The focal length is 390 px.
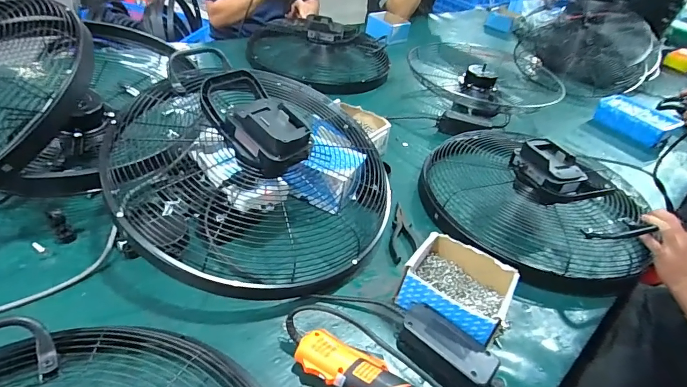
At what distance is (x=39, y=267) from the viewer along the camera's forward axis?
1.762ft

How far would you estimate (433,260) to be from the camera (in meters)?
0.603

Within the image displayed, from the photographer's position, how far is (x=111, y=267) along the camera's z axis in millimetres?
550

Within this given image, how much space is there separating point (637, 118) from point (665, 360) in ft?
2.539

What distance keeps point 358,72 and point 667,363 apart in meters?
0.962

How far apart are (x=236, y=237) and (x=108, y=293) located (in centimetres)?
18.3

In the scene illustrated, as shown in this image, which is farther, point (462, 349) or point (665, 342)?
point (665, 342)

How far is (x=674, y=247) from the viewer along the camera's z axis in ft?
2.049

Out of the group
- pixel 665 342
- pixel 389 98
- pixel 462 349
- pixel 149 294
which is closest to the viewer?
pixel 462 349

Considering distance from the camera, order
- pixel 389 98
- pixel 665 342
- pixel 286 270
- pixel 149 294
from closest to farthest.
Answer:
pixel 149 294 < pixel 286 270 < pixel 665 342 < pixel 389 98

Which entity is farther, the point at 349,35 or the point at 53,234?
the point at 349,35

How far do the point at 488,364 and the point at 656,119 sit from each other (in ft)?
3.686

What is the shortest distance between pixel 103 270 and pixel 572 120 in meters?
1.197

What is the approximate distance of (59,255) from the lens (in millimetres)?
555

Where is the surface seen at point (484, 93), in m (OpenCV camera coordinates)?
(0.399, -0.282, 1.112)

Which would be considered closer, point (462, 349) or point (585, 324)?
point (462, 349)

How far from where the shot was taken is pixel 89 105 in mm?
692

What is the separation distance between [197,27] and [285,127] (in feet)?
6.350

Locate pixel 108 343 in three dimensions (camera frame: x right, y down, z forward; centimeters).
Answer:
(-24.4, 15.5, 40.8)

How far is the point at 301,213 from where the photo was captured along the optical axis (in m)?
0.663

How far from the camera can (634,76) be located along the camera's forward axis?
53.75 inches

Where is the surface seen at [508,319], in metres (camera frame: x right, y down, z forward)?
(0.235, 0.179, 0.561)

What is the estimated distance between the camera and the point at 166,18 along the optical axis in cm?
191.1
